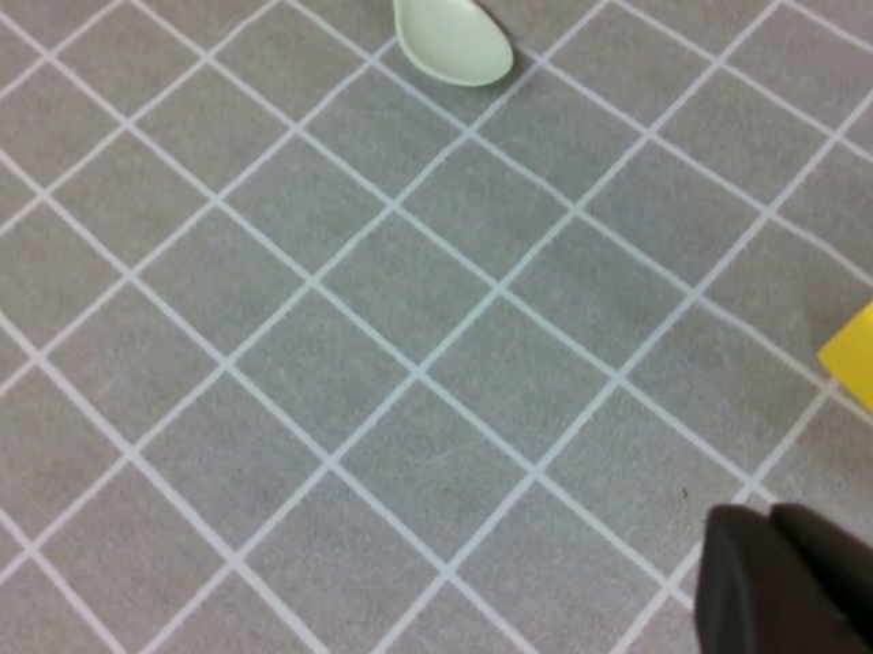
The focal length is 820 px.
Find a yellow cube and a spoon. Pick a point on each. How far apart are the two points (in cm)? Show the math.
Yellow cube: pixel (847, 354), depth: about 23.9 cm
Spoon: pixel (446, 37), depth: about 30.8 cm
Difference across the image: about 16.3 cm
Depth difference = 30.8 - 23.9 = 6.9 cm
Straight-line distance = sqrt(difference across the image^2 + depth difference^2) = sqrt(16.3^2 + 6.9^2) = 17.7 cm
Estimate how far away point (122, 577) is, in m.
0.24
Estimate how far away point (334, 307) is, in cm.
27.1
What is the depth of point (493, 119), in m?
0.29
